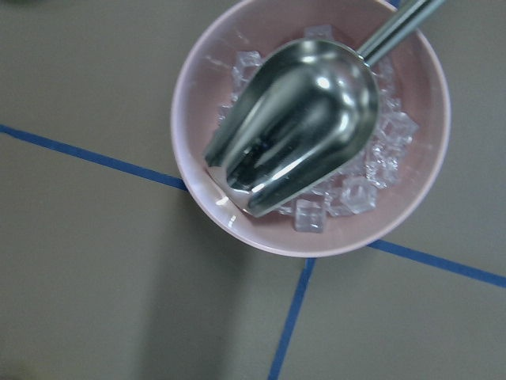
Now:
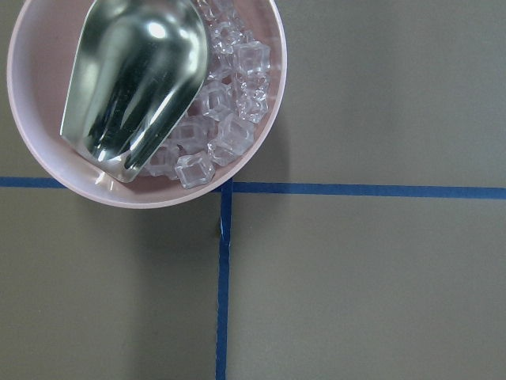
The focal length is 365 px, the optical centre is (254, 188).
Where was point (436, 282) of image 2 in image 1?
[487, 365]
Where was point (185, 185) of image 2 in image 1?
[297, 226]
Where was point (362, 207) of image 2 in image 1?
[442, 280]
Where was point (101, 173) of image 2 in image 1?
[224, 198]
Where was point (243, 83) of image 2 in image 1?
[378, 148]
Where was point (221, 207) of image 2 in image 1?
hidden
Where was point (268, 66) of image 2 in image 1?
[408, 141]
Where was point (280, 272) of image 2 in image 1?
[348, 317]
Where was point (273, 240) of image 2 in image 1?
[351, 287]
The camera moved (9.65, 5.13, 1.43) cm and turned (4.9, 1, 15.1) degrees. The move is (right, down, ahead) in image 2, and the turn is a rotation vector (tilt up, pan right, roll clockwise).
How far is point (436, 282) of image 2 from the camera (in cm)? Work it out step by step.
Same point in image 1: (487, 365)
Lens distortion: small
Without the rotation = (487, 365) rotated by (-4.9, -1, -15.1) degrees = (530, 333)
Disparity in x = 530 - 436 = 94 px
Pixels from centre = 530 - 254 = 276 px
Depth = (focal length · move right - pixels from centre · move ahead) / disparity = (365 · 9.65 - 276 · 1.43) / 94 = (3522.25 - 394.68) / 94 = 3127.57 / 94 = 33.3 cm
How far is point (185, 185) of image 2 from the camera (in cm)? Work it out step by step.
Same point in image 1: (297, 226)
Lens distortion: small
Without the rotation = (297, 226) rotated by (-4.9, -1, -15.1) degrees = (304, 246)
Disparity in x = 304 - 185 = 119 px
Pixels from centre = 304 - 254 = 50 px
Depth = (focal length · move right - pixels from centre · move ahead) / disparity = (365 · 9.65 - 50 · 1.43) / 119 = (3522.25 - 71.5) / 119 = 3450.75 / 119 = 29.0 cm
